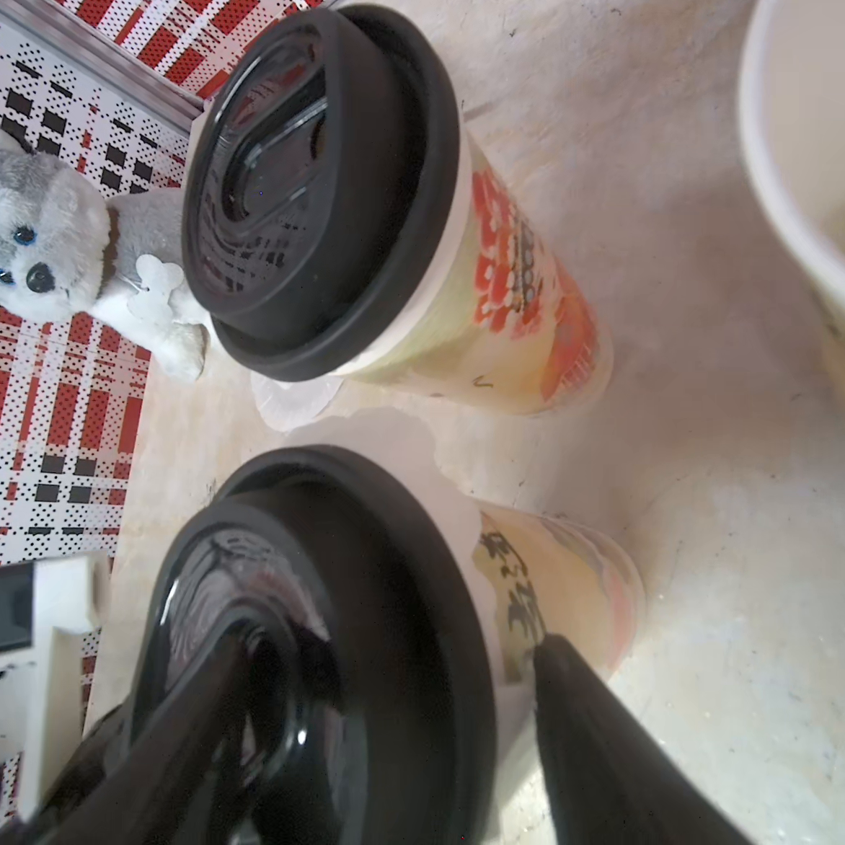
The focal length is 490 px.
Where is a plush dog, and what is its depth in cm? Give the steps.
Position in the image: (54, 251)
Endpoints: (44, 321), (95, 185)
Size in the image = √((95 - 44)² + (321 - 185)²) = 145 px
True size ≈ 10.9 cm
Depth = focal length × true size / size in the image = 490 × 10.9 / 145 = 36.8 cm
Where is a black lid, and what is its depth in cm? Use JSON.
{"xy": [328, 155], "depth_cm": 9.2}
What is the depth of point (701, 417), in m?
0.20
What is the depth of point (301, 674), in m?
0.07
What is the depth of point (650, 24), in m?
0.23
